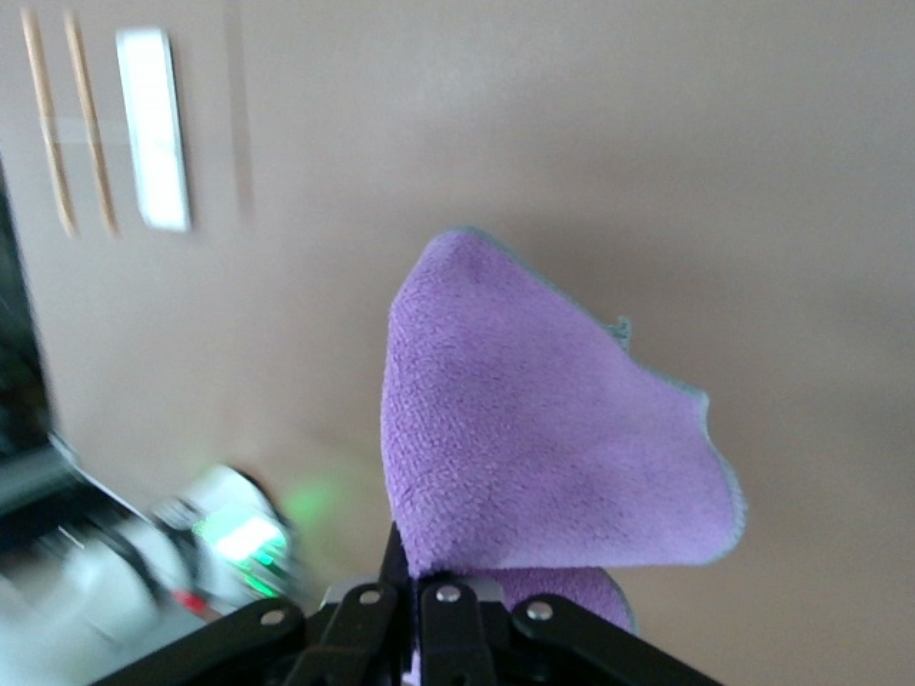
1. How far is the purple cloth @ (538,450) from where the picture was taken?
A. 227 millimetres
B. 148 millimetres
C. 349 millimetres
B. 148 millimetres
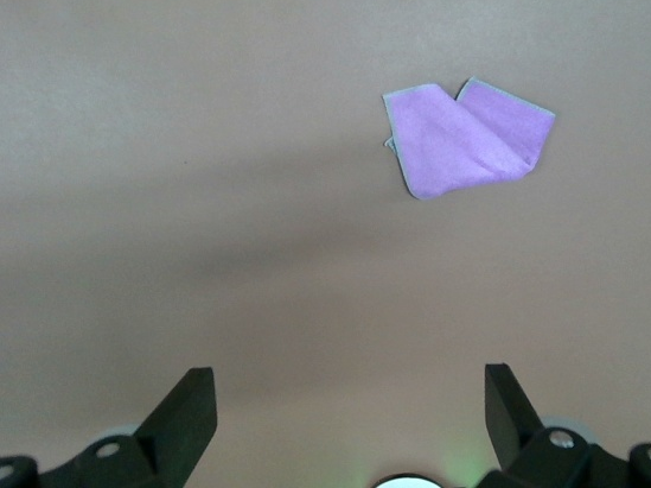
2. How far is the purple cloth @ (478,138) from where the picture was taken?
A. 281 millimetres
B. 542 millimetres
B. 542 millimetres
